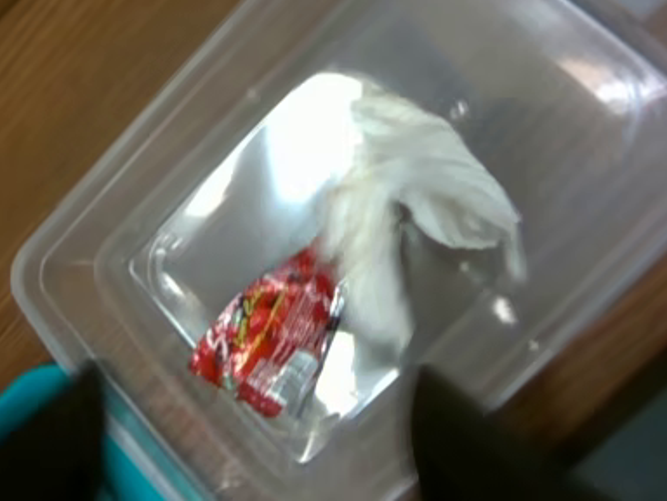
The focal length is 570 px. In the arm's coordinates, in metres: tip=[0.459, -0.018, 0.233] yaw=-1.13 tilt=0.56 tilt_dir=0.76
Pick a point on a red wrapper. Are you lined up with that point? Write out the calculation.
Red wrapper: at (263, 345)
Going straight down, the gripper lands at: (337, 286)
Error right in the image: about -0.033 m
Error up in the image: about -0.025 m
Image right, in the arm's axes = (cos(yaw), sin(yaw)) = (cos(-1.13), sin(-1.13)) = (0.427, -0.904)
Image up, in the arm's axes = (-sin(yaw), cos(yaw)) = (0.904, 0.427)
Move = error right * image right + error up * image up = -0.033 * (0.427, -0.904) + (-0.025) * (0.904, 0.427) = (-0.037, 0.019) m
Goal = tip + move = (0.459, -0.018) + (-0.037, 0.019) = (0.422, 0.001) m
Length of the move = sqrt((-0.037)^2 + 0.019^2) = 0.042 m
Lined up (within 0.02 m)? 0.042 >= 0.02, so no
